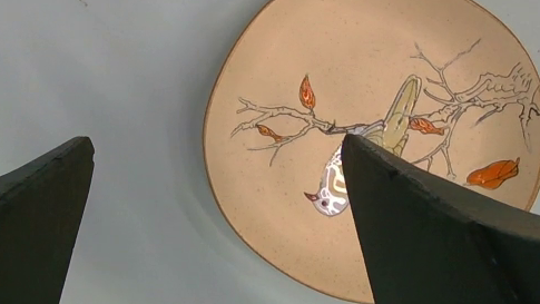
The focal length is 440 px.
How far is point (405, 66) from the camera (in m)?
0.276
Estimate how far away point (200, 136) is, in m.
0.289
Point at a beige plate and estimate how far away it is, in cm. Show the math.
Location: (376, 52)
Edges: (222, 209), (514, 36)
Apparent span = sqrt((514 - 222)^2 + (209 - 36)^2) = 339 px
Physical span ≈ 20.2 cm
Distance from the camera = focal length * physical span / apparent span = 440 * 20.2 / 339 = 26.2 cm
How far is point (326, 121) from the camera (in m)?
0.279
